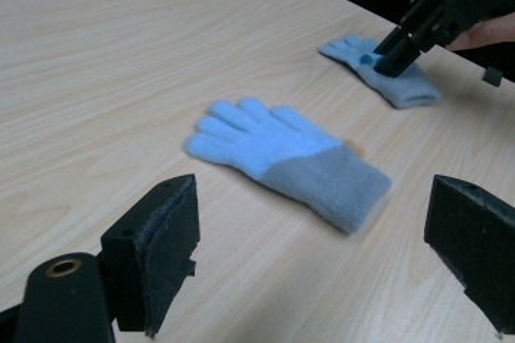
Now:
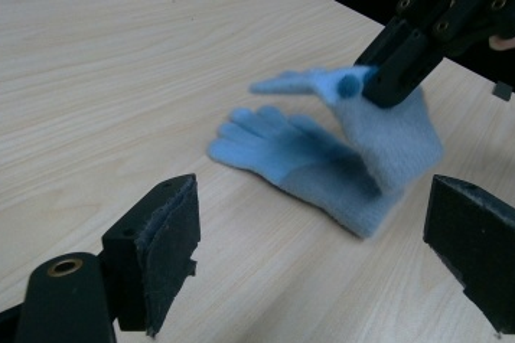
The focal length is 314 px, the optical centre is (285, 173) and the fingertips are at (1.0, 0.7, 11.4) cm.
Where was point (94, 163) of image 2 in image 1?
[63, 163]
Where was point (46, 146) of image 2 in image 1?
[11, 146]
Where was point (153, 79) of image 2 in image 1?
[128, 73]
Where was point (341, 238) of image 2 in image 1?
[326, 234]
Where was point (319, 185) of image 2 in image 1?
[302, 179]
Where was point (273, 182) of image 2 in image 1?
[254, 177]
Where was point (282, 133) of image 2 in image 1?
[264, 125]
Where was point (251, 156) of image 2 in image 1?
[231, 150]
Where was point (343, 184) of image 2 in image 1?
[327, 178]
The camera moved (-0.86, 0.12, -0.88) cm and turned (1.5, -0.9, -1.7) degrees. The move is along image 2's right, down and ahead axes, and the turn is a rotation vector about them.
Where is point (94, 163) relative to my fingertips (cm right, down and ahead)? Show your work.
Match in image 1: (63, 163)
Lens distortion: small
Corrected for the turn = (63, 163) rotated by (-1.5, 0.9, 1.7) degrees = (71, 165)
Parallax in x = 71 - 94 = -23 px
Pixels from centre = 71 - 285 = -214 px
Depth = (focal length × move right - pixels from centre × move ahead) / parallax = (314 × (-0.86) - (-214) × (-0.88)) / (-23) = (-270.04 - 188.32) / (-23) = -458.36 / (-23) = 19.9 cm
Right of the camera = (x - centre x) × depth / focal length = (94 - 285) × 19.9 / 314 = -12.1 cm
Down from the camera = (y - centre y) × depth / focal length = (163 - 173) × 19.9 / 314 = -0.6 cm
From the fingertips = (right, down, depth) - fingertips = (-12.1, -0.6, 19.9) - (1.0, 0.7, 11.4) = (-13.1, -1.3, 8.5) cm
Between the fingers? no
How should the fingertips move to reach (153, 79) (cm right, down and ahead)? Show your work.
Match in image 1: (128, 73)
Lens distortion: small
Corrected for the turn = (128, 73) rotated by (-1.5, 0.9, 1.7) degrees = (138, 78)
Parallax in x = 138 - 153 = -15 px
Pixels from centre = 138 - 285 = -147 px
Depth = (focal length × move right - pixels from centre × move ahead) / parallax = (314 × (-0.86) - (-147) × (-0.88)) / (-15) = (-270.04 - 129.36) / (-15) = -399.4 / (-15) = 26.6 cm
Right of the camera = (x - centre x) × depth / focal length = (153 - 285) × 26.6 / 314 = -11.2 cm
Down from the camera = (y - centre y) × depth / focal length = (79 - 173) × 26.6 / 314 = -8.0 cm
From the fingertips = (right, down, depth) - fingertips = (-11.2, -8.0, 26.6) - (1.0, 0.7, 11.4) = (-12.2, -8.7, 15.2) cm
Between the fingers? no
